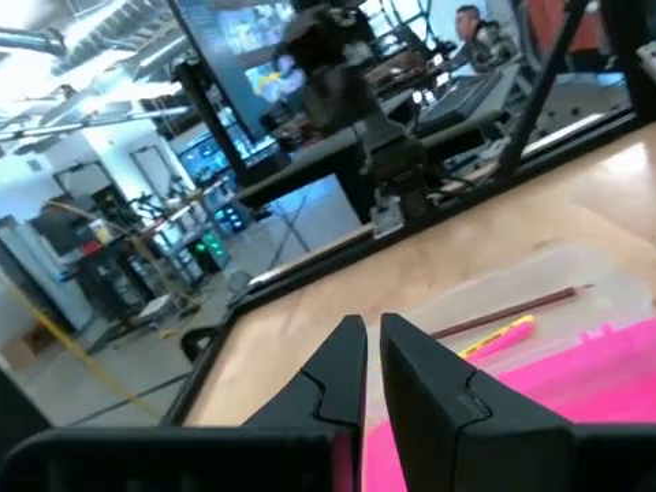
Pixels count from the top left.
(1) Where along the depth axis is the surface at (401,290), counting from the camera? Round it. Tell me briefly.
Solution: Around 22 in.
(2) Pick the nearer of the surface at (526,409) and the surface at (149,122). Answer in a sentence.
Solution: The surface at (526,409) is in front.
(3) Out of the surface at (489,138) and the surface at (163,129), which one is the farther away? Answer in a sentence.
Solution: It's the surface at (163,129).
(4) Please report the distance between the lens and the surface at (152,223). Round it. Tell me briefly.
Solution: 164 in, roughly.
